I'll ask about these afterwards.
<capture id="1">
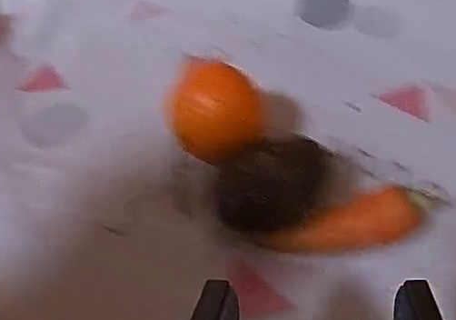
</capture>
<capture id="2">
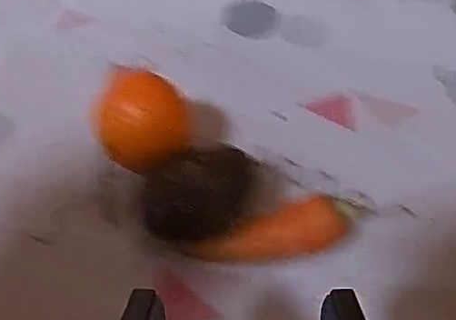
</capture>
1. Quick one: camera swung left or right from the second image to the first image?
left
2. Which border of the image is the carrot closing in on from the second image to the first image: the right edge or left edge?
right edge
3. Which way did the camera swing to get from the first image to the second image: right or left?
right
